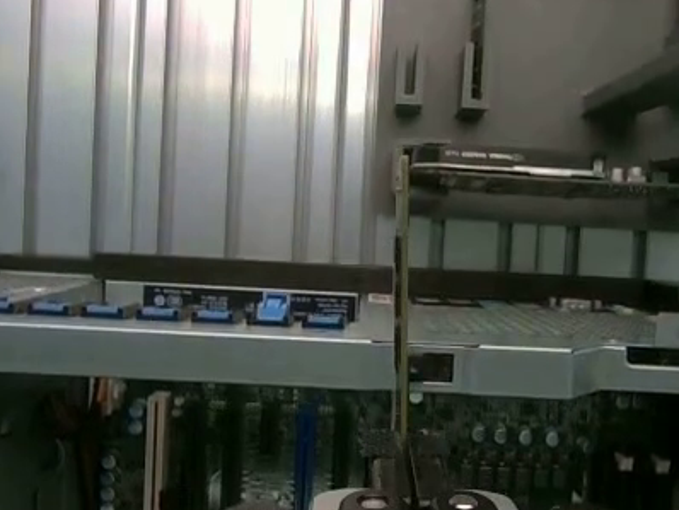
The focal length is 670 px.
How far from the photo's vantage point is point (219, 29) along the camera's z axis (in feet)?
1.276

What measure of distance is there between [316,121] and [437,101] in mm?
70

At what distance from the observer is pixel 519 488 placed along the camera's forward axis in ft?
1.226

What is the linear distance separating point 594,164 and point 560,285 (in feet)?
0.280

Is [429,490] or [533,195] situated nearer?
[429,490]

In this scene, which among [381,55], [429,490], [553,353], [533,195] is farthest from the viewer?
[381,55]

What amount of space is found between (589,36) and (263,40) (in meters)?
0.186

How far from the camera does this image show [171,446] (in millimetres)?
379

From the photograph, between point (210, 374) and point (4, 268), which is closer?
point (210, 374)

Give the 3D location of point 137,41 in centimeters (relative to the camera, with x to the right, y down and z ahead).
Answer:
(-11.7, -12.4, 39.1)

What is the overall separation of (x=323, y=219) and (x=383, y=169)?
0.146ft

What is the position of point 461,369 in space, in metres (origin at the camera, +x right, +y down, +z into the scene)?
(0.041, 0.038, 0.225)

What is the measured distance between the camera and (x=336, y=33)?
0.386m

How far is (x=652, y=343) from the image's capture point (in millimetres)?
238

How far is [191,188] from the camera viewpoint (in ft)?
1.288

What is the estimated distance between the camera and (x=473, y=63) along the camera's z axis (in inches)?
14.34

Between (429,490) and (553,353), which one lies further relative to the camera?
(553,353)

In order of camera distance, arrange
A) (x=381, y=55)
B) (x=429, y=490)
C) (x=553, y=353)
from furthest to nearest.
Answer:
(x=381, y=55)
(x=553, y=353)
(x=429, y=490)

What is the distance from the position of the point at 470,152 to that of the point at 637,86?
0.082 meters

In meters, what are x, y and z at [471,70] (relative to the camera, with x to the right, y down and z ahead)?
(0.072, -0.100, 0.361)

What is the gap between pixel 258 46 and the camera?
1.274 ft

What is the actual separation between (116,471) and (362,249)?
187 mm

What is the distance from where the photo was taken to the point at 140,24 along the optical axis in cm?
39.1
